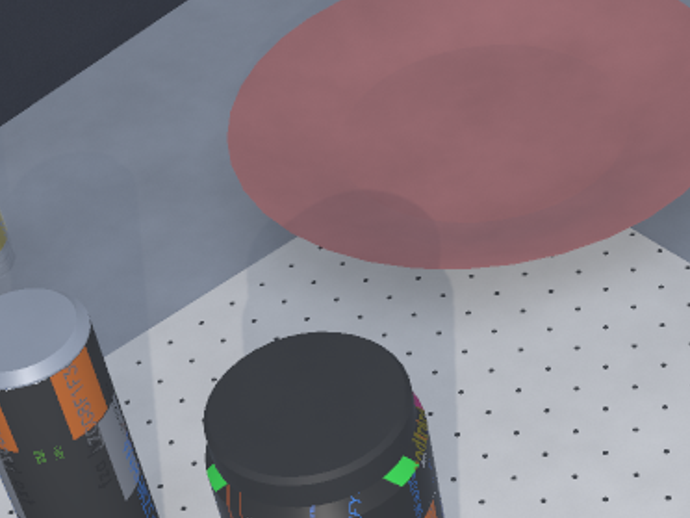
how far away is the can at (60, 442) from the camera in this shot
Measure in cm. Round it. Write numbers in words.
Answer: Sixty-five centimetres.
From the camera, how far is point (442, 104)? Measure in cm. Round it. Write numbers in words.
Answer: Ninety-three centimetres.
What distance separates the plate at (483, 116) from the can at (60, 442)? Measure in cm. Round it. Write numbers in words.
Answer: Thirty-six centimetres.
What is the distance between point (407, 188) and point (45, 212), measured point to point? Measure in cm. Round it. Write numbers in words.
Answer: Twenty centimetres.
Is it the case that point (232, 398) is closer to the camera than point (407, 188)? (Y/N)
Answer: Y.
Which is nearer to us in this shot, point (51, 448) or the plate at (483, 116)?
Answer: Point (51, 448).
Depth estimate for point (377, 246), please. Measure in cm. Round it. Write numbers in words.
Answer: Eighty-three centimetres.
